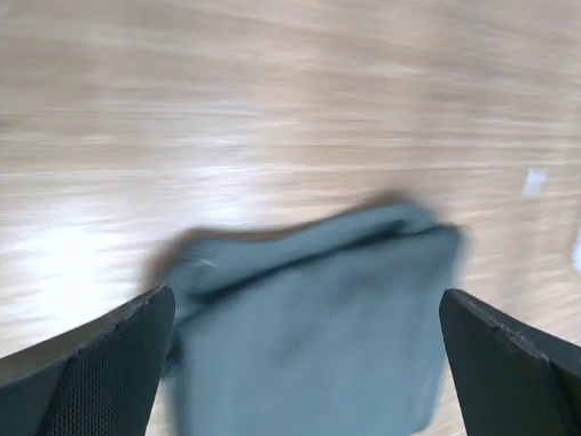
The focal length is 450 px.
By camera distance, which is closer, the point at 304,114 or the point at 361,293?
the point at 304,114

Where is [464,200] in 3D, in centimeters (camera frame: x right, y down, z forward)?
(14.6, -1.5, 36.9)

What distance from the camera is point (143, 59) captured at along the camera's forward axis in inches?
8.60

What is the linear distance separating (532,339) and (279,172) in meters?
0.200

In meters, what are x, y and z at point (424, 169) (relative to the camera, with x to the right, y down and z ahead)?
(0.101, -0.037, 0.334)

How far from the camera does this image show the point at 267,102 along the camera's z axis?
25.6 cm

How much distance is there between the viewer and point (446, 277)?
13.80 inches

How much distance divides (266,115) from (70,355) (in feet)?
0.635

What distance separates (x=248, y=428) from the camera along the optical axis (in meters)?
0.292

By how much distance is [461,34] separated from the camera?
310 millimetres

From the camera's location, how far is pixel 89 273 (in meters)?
0.237

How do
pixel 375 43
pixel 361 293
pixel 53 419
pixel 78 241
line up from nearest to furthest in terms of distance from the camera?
pixel 53 419
pixel 78 241
pixel 375 43
pixel 361 293

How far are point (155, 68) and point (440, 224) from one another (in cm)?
24.1

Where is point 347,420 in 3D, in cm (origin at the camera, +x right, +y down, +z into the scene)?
(4.4, 15.4, 33.5)

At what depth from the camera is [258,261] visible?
0.892 feet

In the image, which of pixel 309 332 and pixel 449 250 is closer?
pixel 309 332

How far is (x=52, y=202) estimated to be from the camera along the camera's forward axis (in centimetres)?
21.9

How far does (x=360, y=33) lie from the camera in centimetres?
27.1

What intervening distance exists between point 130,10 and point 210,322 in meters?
0.166

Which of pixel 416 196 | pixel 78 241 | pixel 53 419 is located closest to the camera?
pixel 53 419

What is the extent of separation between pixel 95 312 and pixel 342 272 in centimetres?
15.0

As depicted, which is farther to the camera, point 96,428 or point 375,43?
point 375,43

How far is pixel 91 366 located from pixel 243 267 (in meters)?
0.176
